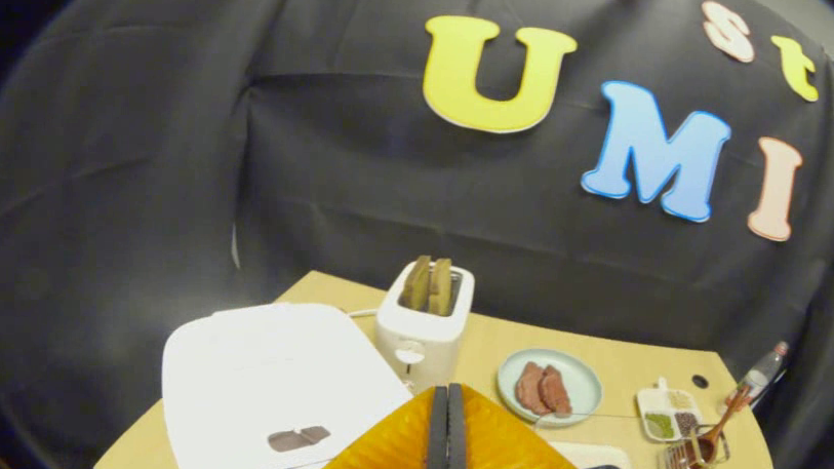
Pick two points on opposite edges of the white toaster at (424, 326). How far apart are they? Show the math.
Actual size: about 13.5 cm
Opposite edges: (375, 314), (461, 336)
Apparent size = sqrt((461 - 375)^2 + (336 - 314)^2) = 89 px
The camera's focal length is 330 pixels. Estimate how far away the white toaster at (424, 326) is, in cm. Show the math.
Depth = focal length * actual size / apparent size = 330 * 13.5 / 89 = 50.1 cm
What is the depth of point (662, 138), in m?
0.59
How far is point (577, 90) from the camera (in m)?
0.62
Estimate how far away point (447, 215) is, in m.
0.81
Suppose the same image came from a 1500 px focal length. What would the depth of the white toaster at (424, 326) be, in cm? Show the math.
Depth = focal length * actual size / apparent size = 1500 * 13.5 / 89 = 227.5 cm
